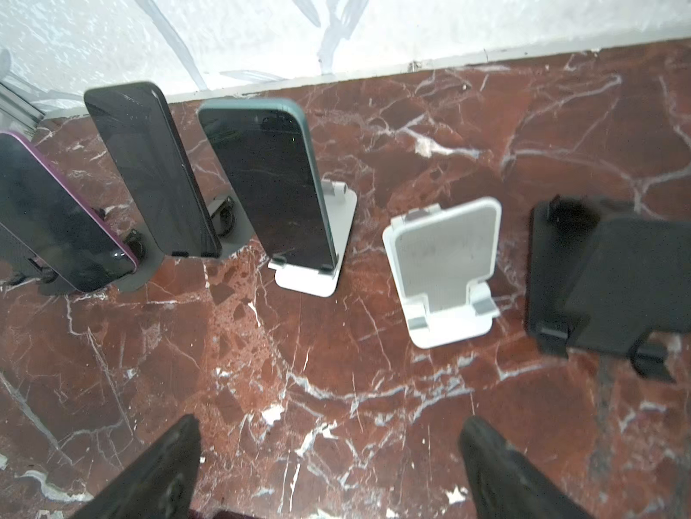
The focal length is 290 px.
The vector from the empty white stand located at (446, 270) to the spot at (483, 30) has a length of 30.6 centimetres.
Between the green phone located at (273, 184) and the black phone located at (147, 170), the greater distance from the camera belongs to the black phone.
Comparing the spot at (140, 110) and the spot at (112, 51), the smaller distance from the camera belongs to the spot at (140, 110).
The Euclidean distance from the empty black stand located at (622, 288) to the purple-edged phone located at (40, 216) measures 45.1 centimetres.
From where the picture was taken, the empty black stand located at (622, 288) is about 17.8 centimetres away.
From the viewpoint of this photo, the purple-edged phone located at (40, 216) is 25.3 centimetres away.
